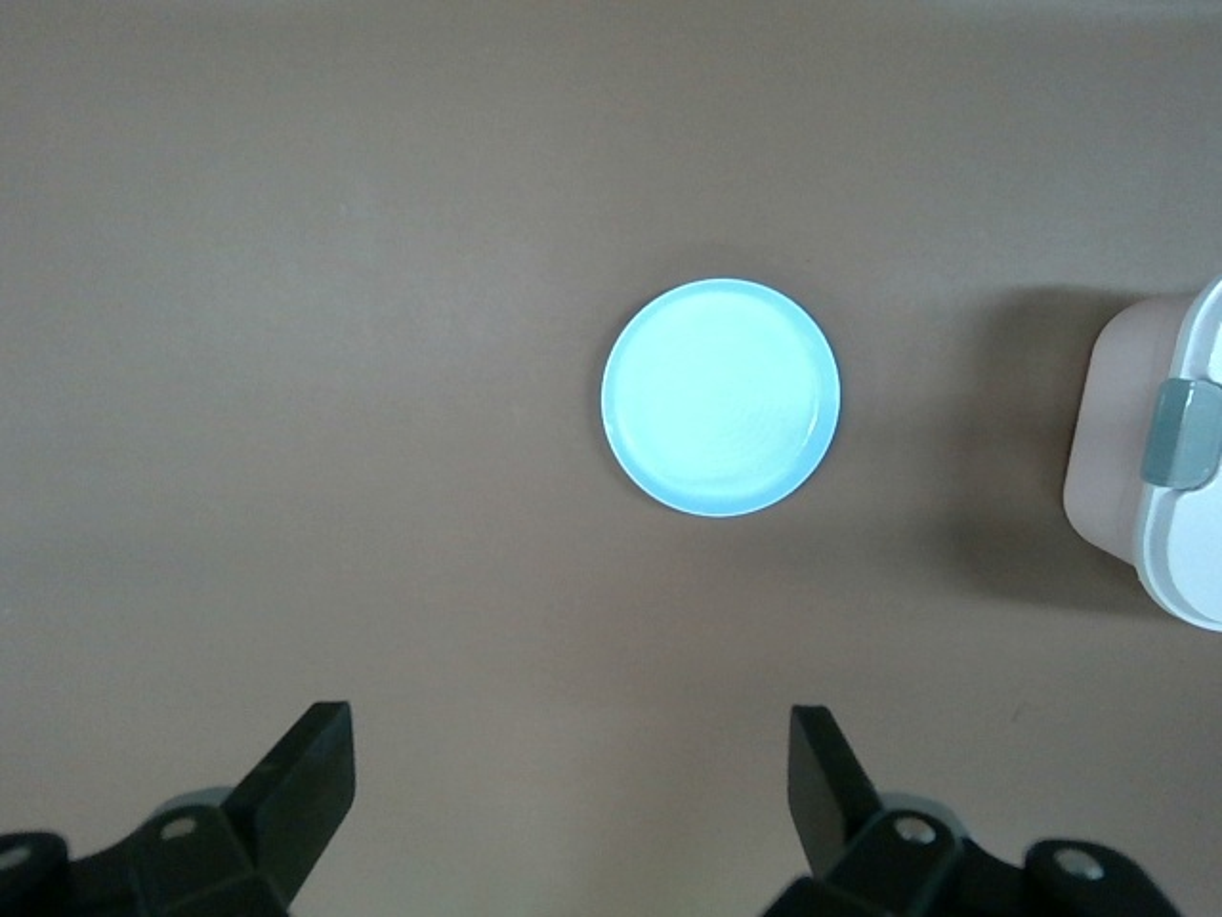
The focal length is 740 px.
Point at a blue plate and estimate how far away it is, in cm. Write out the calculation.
Pixel: (722, 377)
Opposite edges: (602, 398), (839, 398)
Size in pixels = 839 - 602 = 237 px
Real size ~ 18.6 cm
Depth = focal length * real size / size in pixels = 740 * 18.6 / 237 = 58.1 cm
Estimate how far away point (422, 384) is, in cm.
60.3
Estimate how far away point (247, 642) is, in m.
0.640
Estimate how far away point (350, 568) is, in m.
0.627
